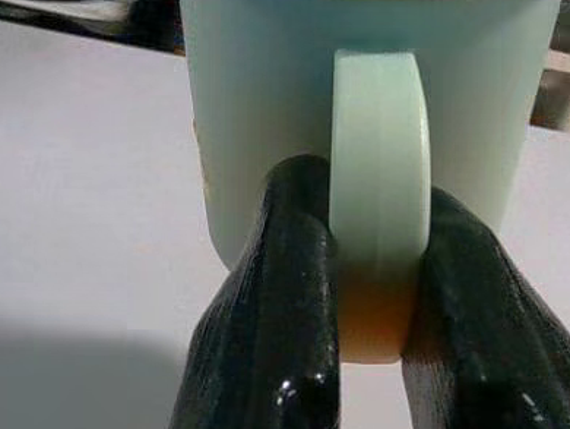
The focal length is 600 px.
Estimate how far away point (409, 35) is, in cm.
9.6
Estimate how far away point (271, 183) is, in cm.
8.8
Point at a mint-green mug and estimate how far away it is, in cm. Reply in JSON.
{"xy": [367, 22], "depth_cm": 9.4}
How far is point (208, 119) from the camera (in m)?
0.128
